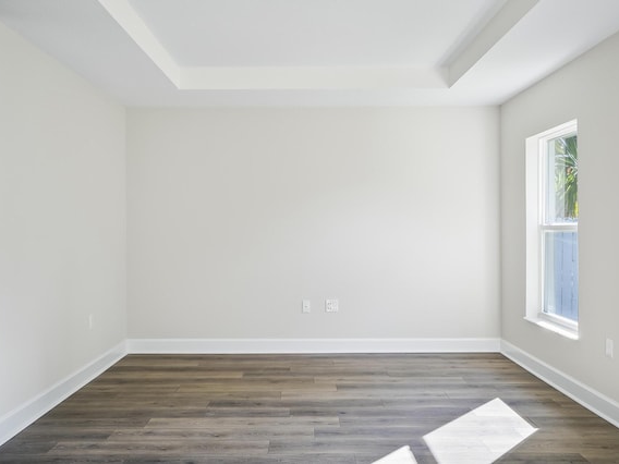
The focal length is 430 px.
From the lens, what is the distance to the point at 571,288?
3369 mm

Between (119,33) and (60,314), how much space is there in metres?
2.00

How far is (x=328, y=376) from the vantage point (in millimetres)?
3636

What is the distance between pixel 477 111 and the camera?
4.34m

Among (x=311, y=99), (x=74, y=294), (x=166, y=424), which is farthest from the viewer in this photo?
(x=311, y=99)

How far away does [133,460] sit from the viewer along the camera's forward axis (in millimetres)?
2325

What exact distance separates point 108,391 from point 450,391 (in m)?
2.63

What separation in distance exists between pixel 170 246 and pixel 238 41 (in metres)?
2.11

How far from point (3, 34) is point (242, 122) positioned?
2147mm

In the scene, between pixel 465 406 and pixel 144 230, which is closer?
pixel 465 406

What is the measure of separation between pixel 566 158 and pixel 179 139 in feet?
11.5

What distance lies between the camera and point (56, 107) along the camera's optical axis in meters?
3.07

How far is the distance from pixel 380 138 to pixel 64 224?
293 centimetres

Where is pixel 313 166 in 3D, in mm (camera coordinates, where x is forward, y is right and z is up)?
(4345, 38, 664)

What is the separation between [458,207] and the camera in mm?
4355

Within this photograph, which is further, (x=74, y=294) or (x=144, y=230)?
(x=144, y=230)

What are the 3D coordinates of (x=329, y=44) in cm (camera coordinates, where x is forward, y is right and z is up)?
(328, 15, 143)

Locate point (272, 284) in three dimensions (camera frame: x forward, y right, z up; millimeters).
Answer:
(4342, -369, -532)

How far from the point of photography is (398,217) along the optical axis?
4.35 metres

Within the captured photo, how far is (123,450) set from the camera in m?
2.43

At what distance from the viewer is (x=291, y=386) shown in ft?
11.2

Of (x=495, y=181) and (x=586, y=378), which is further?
(x=495, y=181)

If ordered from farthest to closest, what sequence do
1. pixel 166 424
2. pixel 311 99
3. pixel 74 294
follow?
pixel 311 99, pixel 74 294, pixel 166 424
